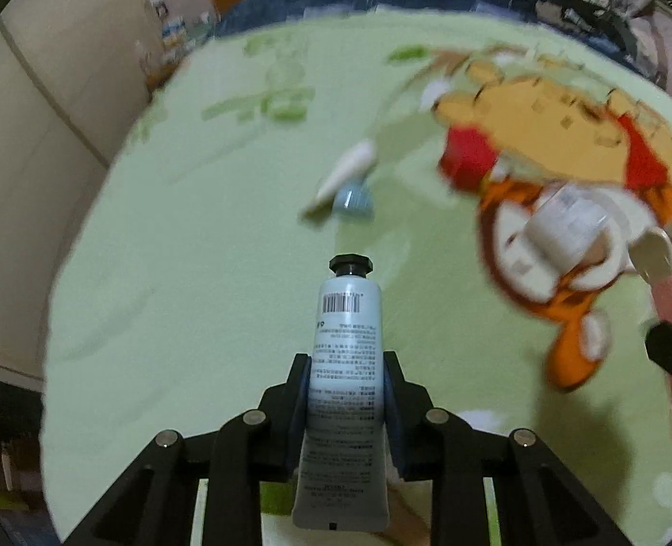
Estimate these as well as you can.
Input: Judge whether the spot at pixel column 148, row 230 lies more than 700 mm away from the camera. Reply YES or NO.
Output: NO
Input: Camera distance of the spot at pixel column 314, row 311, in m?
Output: 0.247 m
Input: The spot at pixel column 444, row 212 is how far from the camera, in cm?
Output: 27.0 cm
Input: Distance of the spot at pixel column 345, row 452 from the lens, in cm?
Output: 8.6 cm
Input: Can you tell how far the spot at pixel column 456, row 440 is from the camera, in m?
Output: 0.065 m
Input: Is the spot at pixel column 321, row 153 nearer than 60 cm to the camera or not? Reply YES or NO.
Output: YES
